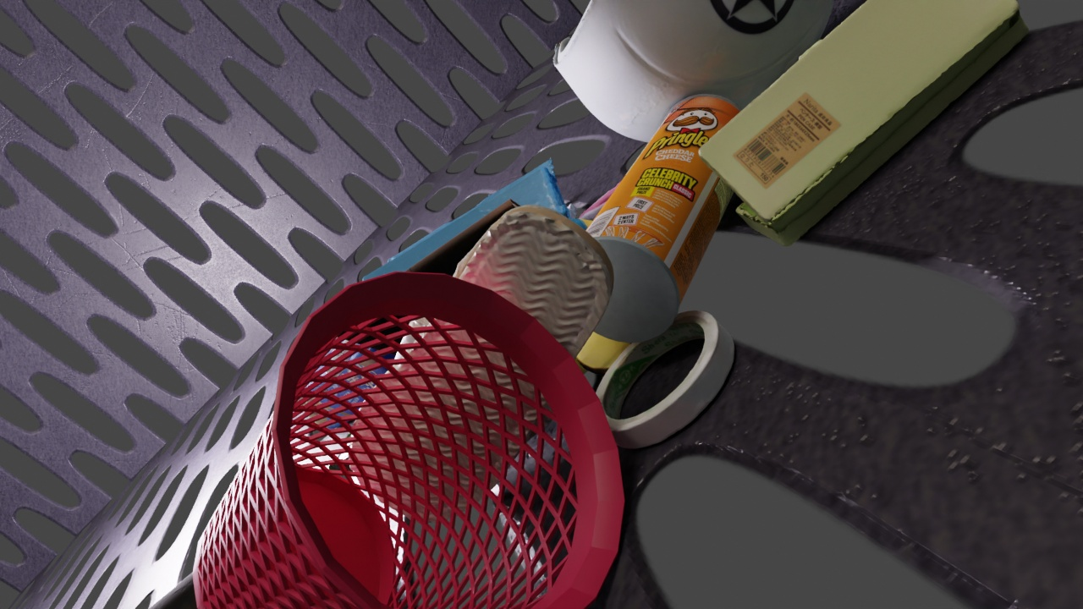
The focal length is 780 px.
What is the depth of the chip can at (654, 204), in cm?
53.4
